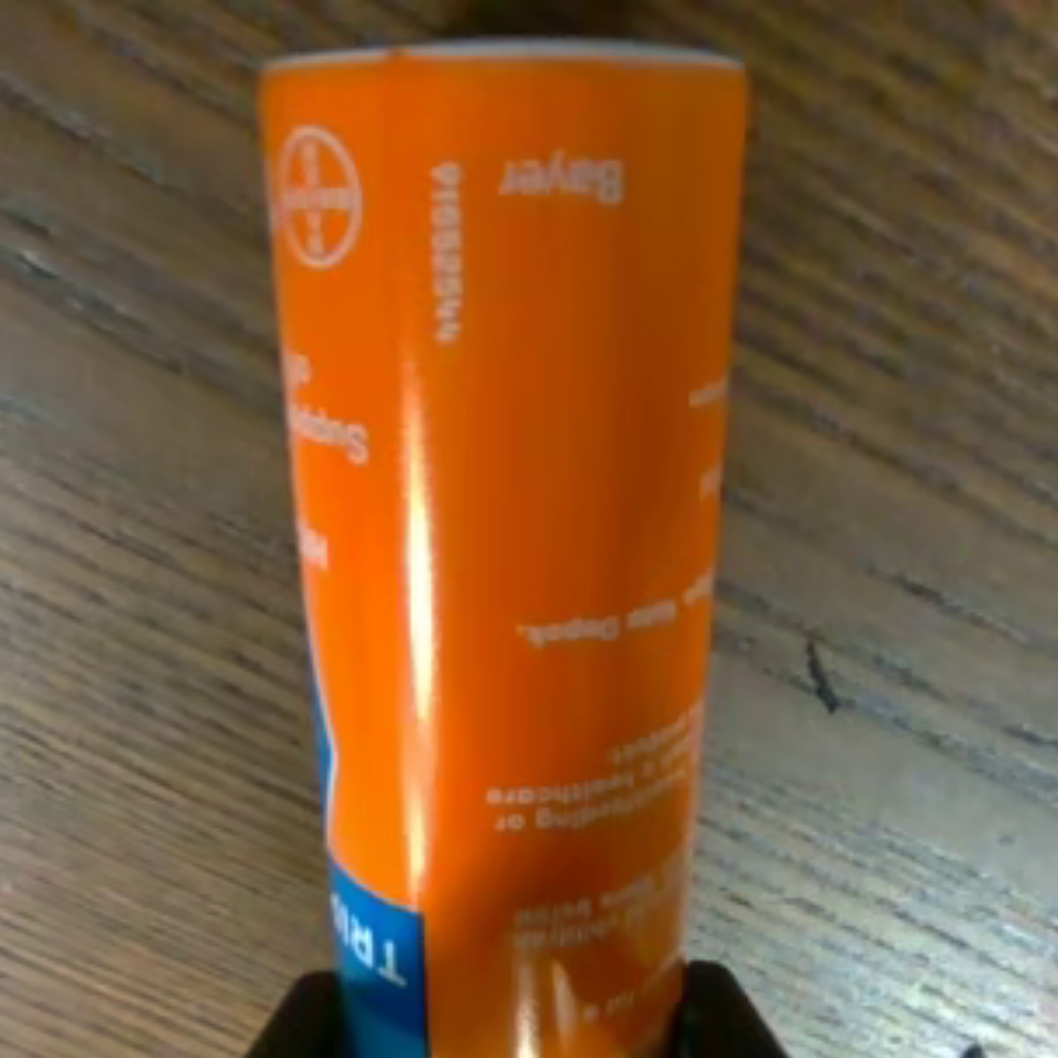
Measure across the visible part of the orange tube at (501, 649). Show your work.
Actual size ≈ 2.4 cm
Edges: (311, 649), (708, 649)
Apparent size = 708 − 311 = 397 px
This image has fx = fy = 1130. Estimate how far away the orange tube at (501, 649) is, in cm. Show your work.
Distance = focal length × actual size ÷ apparent size = 1130 × 2.4 ÷ 397 = 6.8 cm
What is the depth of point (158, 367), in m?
0.088
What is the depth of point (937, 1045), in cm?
11.0
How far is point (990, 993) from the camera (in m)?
0.107
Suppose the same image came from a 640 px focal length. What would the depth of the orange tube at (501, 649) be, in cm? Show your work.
Distance = focal length × actual size ÷ apparent size = 640 × 2.4 ÷ 397 = 3.9 cm
